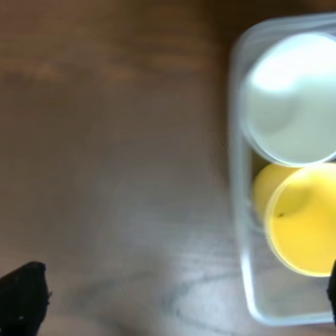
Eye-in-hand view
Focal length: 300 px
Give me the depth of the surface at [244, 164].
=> 27.2 centimetres
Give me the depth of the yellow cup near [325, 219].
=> 22.1 centimetres
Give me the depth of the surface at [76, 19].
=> 25.5 centimetres
